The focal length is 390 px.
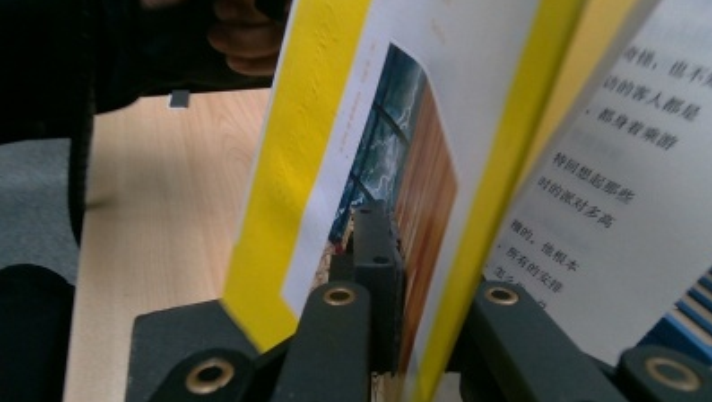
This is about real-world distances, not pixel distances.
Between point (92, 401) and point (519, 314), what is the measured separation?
0.233 m

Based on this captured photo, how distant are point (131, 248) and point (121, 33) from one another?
0.149 m

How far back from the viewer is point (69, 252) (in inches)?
42.11

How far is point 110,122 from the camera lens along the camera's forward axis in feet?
1.385

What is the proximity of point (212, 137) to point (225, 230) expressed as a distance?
0.149m

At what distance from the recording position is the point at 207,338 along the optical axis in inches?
7.84

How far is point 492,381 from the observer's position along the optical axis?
0.201 feet

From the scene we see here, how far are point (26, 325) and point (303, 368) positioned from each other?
32.5 centimetres

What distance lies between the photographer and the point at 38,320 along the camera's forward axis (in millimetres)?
282

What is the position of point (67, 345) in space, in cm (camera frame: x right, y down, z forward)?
(-20.4, 10.2, 27.8)

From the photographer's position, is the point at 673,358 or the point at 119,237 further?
the point at 119,237

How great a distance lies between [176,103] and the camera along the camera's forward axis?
0.469 m

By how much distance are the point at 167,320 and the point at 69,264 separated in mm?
1068

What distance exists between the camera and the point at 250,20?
201 mm

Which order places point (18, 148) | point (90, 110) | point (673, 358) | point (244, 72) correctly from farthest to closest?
point (18, 148)
point (90, 110)
point (244, 72)
point (673, 358)

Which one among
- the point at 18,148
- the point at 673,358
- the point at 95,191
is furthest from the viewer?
the point at 18,148

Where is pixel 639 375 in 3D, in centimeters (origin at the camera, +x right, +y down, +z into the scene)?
(3.8, 2.3, 5.1)

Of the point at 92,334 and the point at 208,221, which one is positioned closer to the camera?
the point at 92,334

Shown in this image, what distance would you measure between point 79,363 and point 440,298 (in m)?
0.239

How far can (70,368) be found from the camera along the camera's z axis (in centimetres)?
21.6

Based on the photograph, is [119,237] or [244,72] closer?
[244,72]

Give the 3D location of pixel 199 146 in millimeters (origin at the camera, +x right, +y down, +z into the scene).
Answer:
(-160, -56, 403)

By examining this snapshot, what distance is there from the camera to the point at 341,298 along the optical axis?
0.070m
